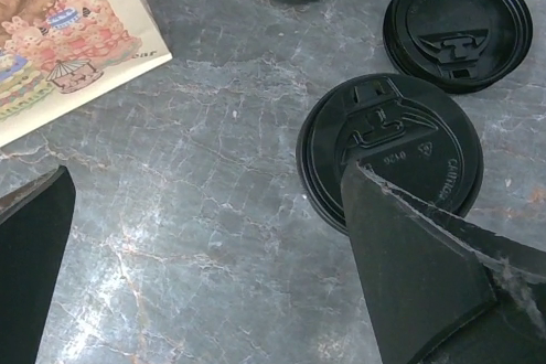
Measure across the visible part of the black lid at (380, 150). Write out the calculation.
Real size ≈ 8.7 cm
Endpoints: (297, 162), (477, 137)
Apparent size = √((477 - 297)² + (162 - 137)²) = 182 px
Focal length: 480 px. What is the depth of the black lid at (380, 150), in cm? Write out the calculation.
Depth = focal length · real size / apparent size = 480 · 8.7 / 182 = 22.9 cm
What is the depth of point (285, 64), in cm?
36.8
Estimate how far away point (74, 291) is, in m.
0.34
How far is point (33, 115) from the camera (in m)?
0.37
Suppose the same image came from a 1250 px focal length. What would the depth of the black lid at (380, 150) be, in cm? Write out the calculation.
Depth = focal length · real size / apparent size = 1250 · 8.7 / 182 = 59.8 cm
